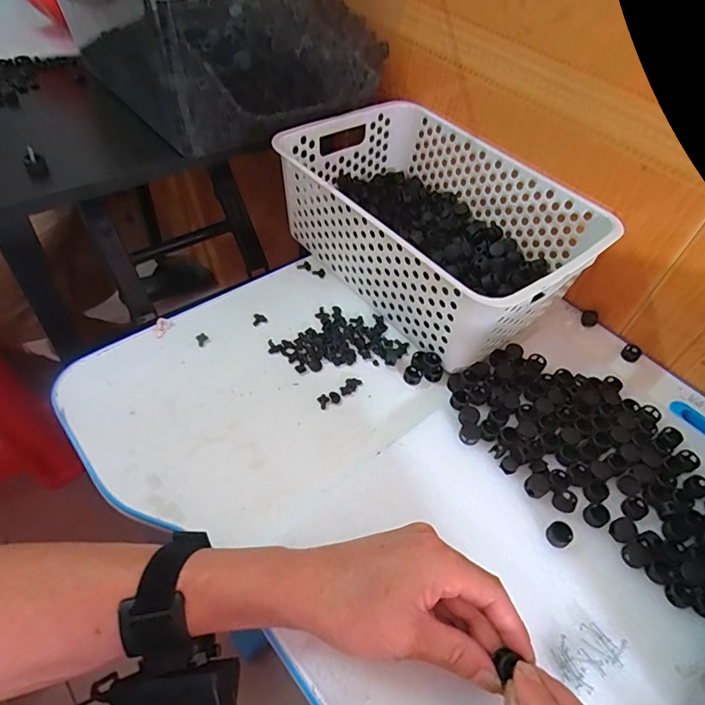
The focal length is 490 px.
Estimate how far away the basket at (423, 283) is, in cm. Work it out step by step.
Endpoints: (276, 133), (511, 338)
Physical span ≈ 32.8 cm
Span in the image = √((511 − 276)² + (338 − 133)²) = 312 px
Distance from the camera = focal length × physical span / span in the image = 490 × 32.8 / 312 = 51.5 cm
